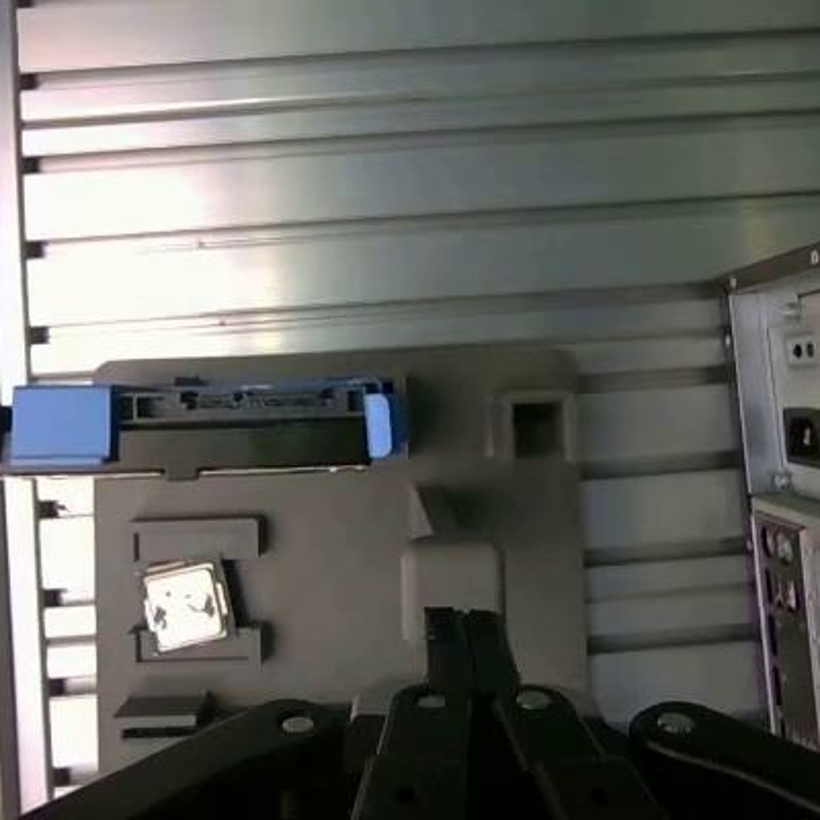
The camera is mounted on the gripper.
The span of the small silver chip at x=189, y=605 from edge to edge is 3.7 cm.
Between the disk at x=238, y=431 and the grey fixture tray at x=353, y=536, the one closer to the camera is the disk.
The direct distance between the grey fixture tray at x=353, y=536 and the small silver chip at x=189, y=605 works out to 7.5 cm.
